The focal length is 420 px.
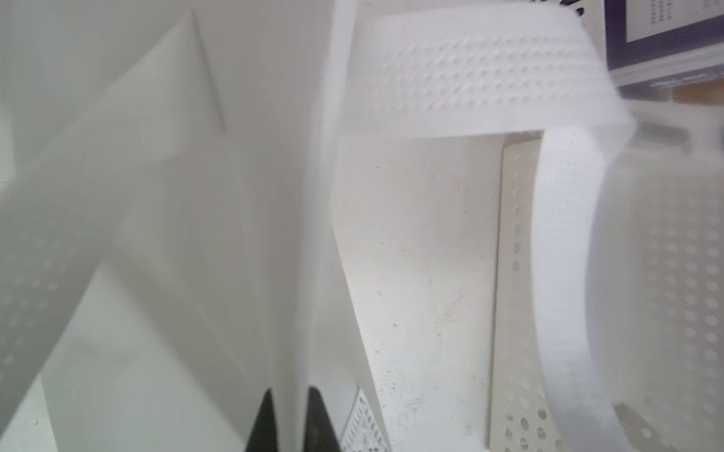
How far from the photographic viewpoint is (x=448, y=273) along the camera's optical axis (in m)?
0.401

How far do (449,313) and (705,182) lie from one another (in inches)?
11.37

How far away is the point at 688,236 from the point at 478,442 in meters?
0.286

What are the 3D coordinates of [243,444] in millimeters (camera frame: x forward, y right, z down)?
(254, -72, 119)

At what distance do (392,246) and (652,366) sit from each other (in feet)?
1.066

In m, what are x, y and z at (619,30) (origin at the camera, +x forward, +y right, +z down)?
(0.358, 0.202, -0.149)

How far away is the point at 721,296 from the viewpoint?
0.465 metres

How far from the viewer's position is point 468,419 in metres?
0.421

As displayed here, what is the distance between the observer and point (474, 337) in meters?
0.419

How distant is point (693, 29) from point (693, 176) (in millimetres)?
199

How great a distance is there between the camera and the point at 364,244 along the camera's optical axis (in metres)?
0.355

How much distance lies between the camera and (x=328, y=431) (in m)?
0.082

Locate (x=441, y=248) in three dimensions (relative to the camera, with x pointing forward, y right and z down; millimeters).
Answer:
(395, 66, 16)

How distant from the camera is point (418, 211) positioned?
38.0 cm

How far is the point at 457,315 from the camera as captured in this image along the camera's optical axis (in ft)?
1.340

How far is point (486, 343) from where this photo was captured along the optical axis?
42.7 centimetres
